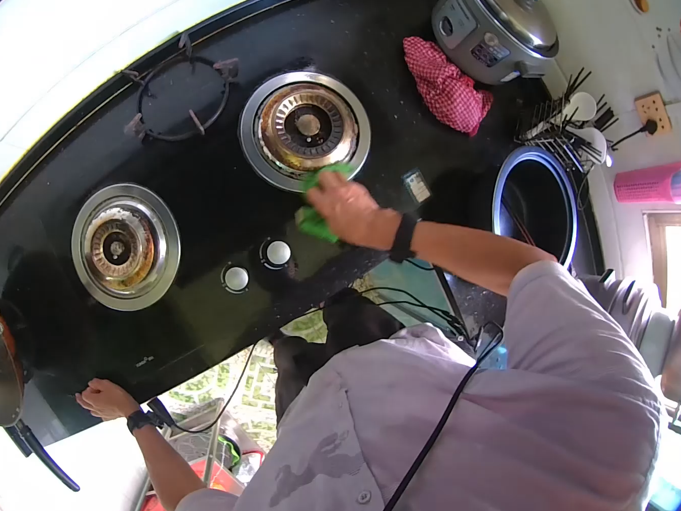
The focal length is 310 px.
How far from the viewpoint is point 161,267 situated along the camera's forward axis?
0.47 m

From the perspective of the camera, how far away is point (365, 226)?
44.2cm

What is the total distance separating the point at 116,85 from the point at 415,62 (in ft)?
1.97

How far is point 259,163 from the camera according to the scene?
501 mm

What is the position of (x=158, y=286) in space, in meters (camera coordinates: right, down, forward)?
(-0.313, 0.059, 0.472)

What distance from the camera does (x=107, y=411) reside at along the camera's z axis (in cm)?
42.2

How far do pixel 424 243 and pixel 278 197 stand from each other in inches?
30.85

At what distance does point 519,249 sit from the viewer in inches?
13.15

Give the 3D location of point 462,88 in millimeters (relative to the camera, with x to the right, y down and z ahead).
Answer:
(260, -323, 527)

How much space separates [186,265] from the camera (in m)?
1.34

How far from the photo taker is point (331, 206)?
17.58 inches

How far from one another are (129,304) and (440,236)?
0.52 m

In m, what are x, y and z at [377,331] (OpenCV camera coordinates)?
(0.074, 0.146, 0.590)

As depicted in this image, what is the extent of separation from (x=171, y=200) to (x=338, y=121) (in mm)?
943

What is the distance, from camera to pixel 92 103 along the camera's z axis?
0.39 metres

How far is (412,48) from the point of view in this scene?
21.13 inches
